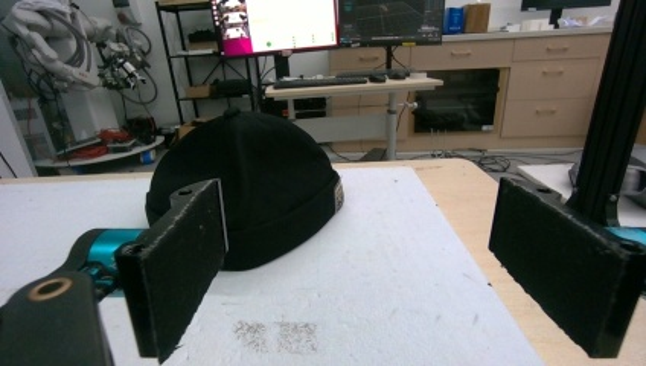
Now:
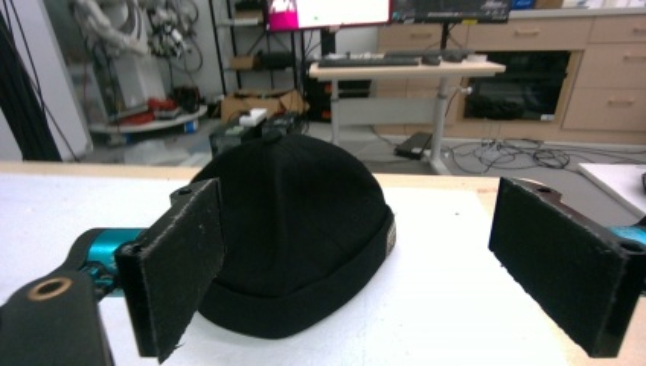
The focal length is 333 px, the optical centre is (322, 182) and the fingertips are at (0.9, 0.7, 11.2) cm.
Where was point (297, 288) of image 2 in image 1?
[259, 224]
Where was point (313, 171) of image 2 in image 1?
[268, 137]
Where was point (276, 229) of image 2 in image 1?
[238, 179]
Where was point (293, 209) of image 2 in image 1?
[252, 166]
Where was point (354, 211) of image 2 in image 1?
[304, 171]
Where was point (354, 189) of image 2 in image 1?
[304, 156]
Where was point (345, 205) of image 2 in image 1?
[297, 167]
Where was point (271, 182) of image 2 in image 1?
[233, 143]
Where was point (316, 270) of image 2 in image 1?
[274, 212]
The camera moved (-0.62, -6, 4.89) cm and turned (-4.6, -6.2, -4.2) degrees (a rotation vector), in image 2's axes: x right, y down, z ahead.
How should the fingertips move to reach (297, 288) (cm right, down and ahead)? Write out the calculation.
In image 1: (259, 224)
Lens distortion: small
Corrected for the turn = (259, 224) rotated by (4.6, 6.2, 4.2) degrees = (294, 193)
Shift in y = 193 - 288 = -95 px
Pixels from centre = 193 - 182 = 11 px
Depth = (focal length * move down - pixels from centre * move ahead) / shift = (333 * (-6) - 11 * 4.89) / (-95) = (-1998 - 53.79) / (-95) = -2051.79 / (-95) = 21.6 cm
Right of the camera = (x - centre x) * depth / focal length = (297 - 322) * 21.6 / 333 = -1.6 cm
Down from the camera = (y - centre y) * depth / focal length = (288 - 182) * 21.6 / 333 = 6.9 cm
From the fingertips = (right, down, depth) - fingertips = (-1.6, 6.9, 21.6) - (0.9, 0.7, 11.2) = (-2.5, 6.2, 10.4) cm
If I closed now, would that point be between the fingertips? no
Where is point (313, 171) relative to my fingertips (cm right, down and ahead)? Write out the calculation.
In image 1: (268, 137)
Lens distortion: small
Corrected for the turn = (268, 137) rotated by (4.6, 6.2, 4.2) degrees = (308, 108)
Shift in y = 108 - 171 = -63 px
Pixels from centre = 108 - 182 = -74 px
Depth = (focal length * move down - pixels from centre * move ahead) / shift = (333 * (-6) - (-74) * 4.89) / (-63) = (-1998 - (-361.86)) / (-63) = -1636.14 / (-63) = 26.0 cm
Right of the camera = (x - centre x) * depth / focal length = (313 - 322) * 26.0 / 333 = -0.7 cm
Down from the camera = (y - centre y) * depth / focal length = (171 - 182) * 26.0 / 333 = -0.9 cm
From the fingertips = (right, down, depth) - fingertips = (-0.7, -0.9, 26.0) - (0.9, 0.7, 11.2) = (-1.6, -1.6, 14.8) cm
If I closed now, would that point be between the fingertips? no
